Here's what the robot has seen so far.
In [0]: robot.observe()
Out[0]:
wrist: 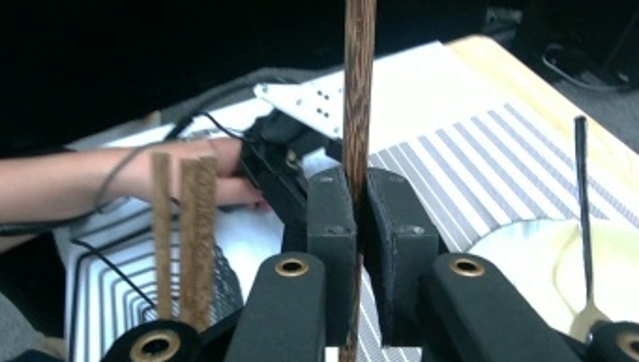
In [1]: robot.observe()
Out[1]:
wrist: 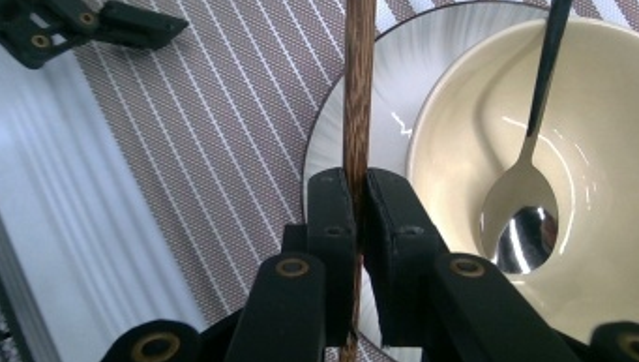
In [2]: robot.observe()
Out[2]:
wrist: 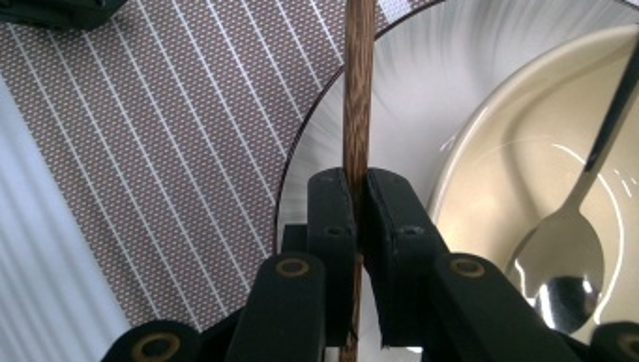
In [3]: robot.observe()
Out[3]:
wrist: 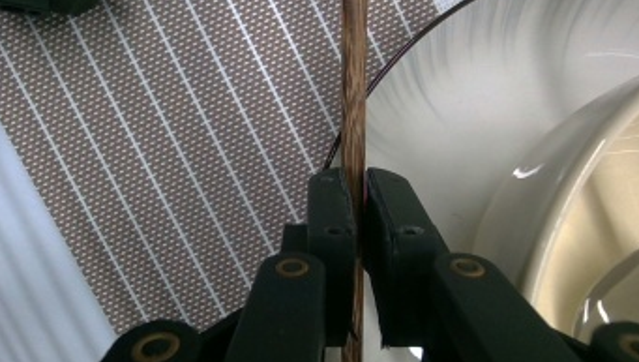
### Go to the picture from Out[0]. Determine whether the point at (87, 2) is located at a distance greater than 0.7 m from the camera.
yep

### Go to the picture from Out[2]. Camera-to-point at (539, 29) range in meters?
0.152

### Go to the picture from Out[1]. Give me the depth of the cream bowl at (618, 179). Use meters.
0.178

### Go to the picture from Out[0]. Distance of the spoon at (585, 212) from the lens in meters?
0.282

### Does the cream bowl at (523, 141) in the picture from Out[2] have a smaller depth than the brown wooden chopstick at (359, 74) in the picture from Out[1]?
nope

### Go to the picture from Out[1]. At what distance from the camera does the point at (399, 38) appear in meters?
0.192

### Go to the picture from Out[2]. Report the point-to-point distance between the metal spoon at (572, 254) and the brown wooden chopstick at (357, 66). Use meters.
0.100

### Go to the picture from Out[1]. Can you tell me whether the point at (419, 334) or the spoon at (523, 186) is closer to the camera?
point at (419, 334)

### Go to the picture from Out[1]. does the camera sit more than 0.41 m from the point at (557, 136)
nope

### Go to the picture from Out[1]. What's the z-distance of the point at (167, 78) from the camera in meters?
0.218

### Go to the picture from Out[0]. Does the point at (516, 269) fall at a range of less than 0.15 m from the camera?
nope

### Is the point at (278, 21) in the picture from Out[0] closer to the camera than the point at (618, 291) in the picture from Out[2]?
nope

